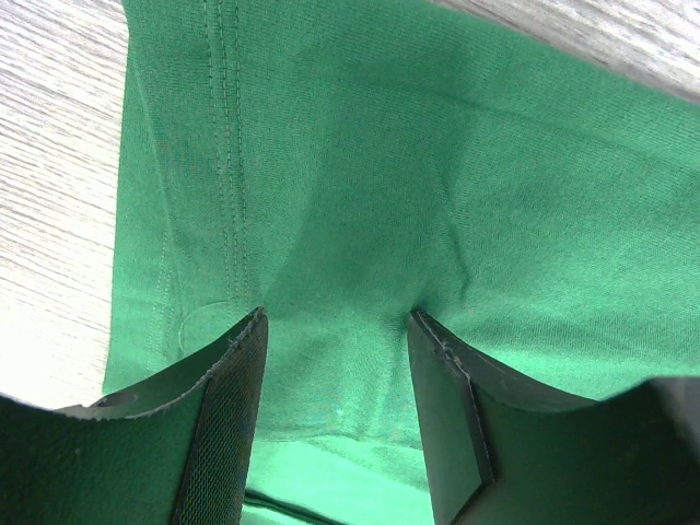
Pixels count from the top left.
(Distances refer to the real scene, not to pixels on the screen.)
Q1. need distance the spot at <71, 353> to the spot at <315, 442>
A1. 12 cm

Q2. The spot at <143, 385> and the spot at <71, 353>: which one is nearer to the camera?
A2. The spot at <143, 385>

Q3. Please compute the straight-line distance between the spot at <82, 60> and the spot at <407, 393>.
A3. 16 cm

